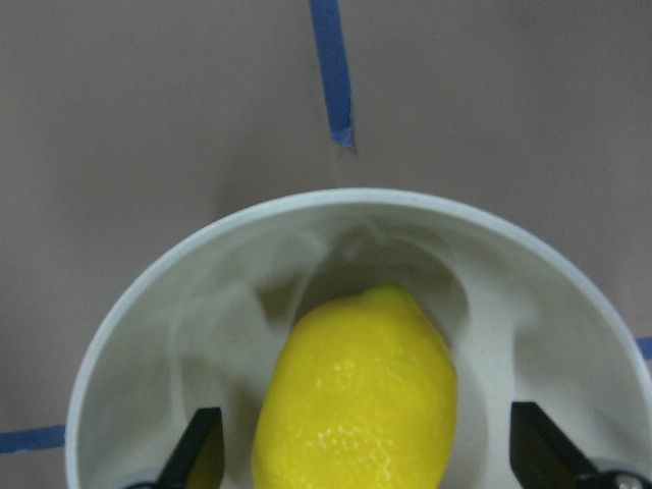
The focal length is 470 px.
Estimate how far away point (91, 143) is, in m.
0.178
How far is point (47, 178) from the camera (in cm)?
18.1
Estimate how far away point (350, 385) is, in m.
0.127
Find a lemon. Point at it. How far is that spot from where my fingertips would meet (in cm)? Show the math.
Where the fingertips would meet: pixel (362, 415), depth ≈ 16.0 cm
Lemon: pixel (359, 412), depth ≈ 12.6 cm
Forward = object depth - fingertip depth = 12.6 - 16.0 = -3.4 cm
Right of the fingertips ≈ -0.4 cm
Down from the fingertips ≈ -1.3 cm
Straight-line distance = √(forward² + right² + down²) = √((-3.4)² + (-0.4)² + (-1.3)²) = 3.7 cm
